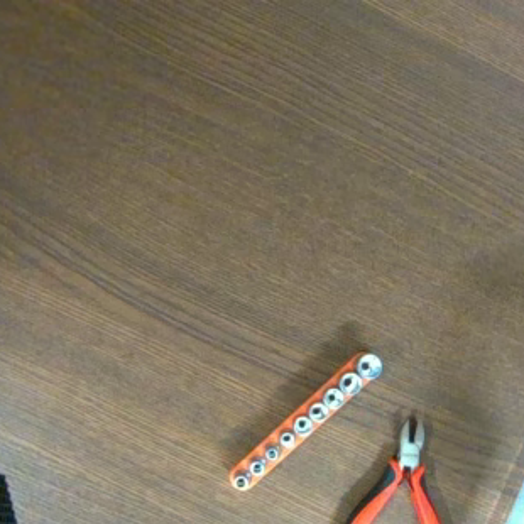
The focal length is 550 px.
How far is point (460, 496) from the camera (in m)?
0.36
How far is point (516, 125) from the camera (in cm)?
39.5
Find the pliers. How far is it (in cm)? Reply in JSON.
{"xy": [404, 467], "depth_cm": 35.6}
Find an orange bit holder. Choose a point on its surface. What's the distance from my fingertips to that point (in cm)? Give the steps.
Where the fingertips would meet: pixel (271, 499), depth: about 9.5 cm
Orange bit holder: pixel (244, 475), depth: about 35.1 cm
Ahead = object depth - fingertip depth = 35.1 - 9.5 = 25.6 cm
Right of the fingertips: about -2.0 cm
Down from the fingertips: about 7.5 cm
Total distance = sqrt(ahead^2 + right^2 + down^2) = sqrt(25.6^2 + (-2.0)^2 + 7.5^2) = 26.8 cm
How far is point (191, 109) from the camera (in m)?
0.38
